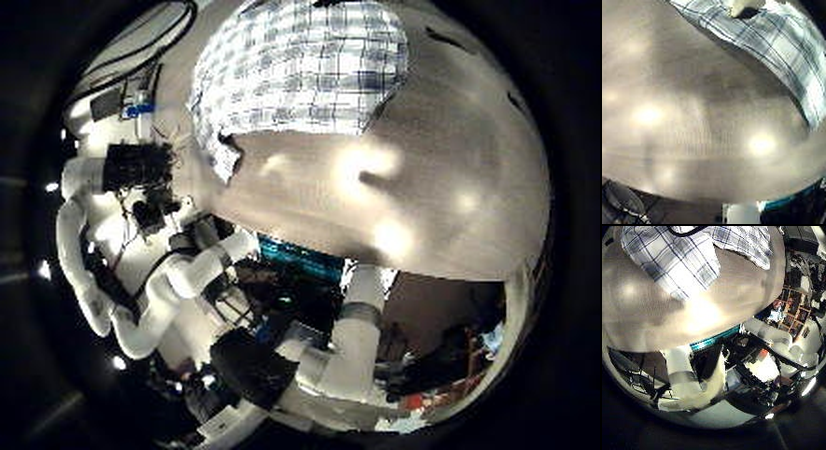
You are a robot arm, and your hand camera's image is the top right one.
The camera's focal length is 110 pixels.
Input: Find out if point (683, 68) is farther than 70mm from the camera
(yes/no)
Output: Yes
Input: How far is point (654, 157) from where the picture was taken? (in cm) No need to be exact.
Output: 15cm
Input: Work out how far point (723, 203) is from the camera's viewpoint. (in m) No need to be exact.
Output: 0.17m
